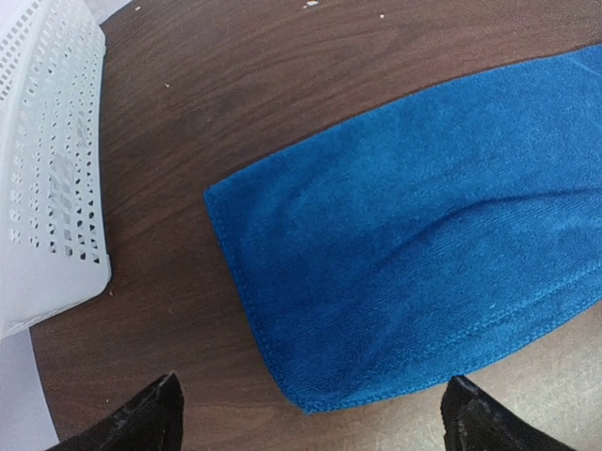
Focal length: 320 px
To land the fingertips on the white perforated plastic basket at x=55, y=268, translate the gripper one hundred forty-two millimetres left, fourteen millimetres up and fifty-two millimetres forward.
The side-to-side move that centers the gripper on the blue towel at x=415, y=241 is fifty millimetres right.
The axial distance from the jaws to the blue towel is seventy-two millimetres.
